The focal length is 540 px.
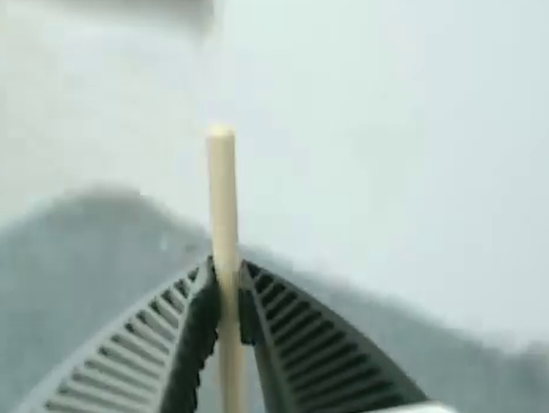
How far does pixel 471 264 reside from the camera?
0.50 m

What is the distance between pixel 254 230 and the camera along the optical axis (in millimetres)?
593

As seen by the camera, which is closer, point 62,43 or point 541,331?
point 541,331

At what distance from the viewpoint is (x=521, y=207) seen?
1.499 feet

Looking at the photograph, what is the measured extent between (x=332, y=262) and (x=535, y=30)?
0.29 metres

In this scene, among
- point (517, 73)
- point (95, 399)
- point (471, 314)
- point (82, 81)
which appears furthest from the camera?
point (82, 81)

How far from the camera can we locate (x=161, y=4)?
526mm

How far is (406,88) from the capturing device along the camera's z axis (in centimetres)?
45.7

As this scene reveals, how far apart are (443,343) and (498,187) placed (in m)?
0.14

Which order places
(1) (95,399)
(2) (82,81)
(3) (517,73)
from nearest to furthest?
(1) (95,399) < (3) (517,73) < (2) (82,81)

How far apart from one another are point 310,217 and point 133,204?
7.13 inches

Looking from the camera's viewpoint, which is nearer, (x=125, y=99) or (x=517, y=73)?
(x=517, y=73)

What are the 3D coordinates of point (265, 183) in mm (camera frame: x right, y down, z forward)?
(-9, -24, 562)

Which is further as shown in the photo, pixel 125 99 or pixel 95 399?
pixel 125 99

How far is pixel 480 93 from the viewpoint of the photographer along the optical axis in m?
0.43

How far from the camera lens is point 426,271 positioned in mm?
522

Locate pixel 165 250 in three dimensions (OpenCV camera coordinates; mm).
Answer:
(-99, 40, 487)

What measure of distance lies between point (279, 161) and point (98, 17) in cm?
25.1

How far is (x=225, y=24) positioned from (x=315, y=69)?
0.331 ft

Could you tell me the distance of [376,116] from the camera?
1.575ft

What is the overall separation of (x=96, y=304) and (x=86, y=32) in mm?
322

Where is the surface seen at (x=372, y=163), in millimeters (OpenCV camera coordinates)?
(92, -40, 501)

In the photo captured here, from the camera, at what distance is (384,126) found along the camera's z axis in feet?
1.58
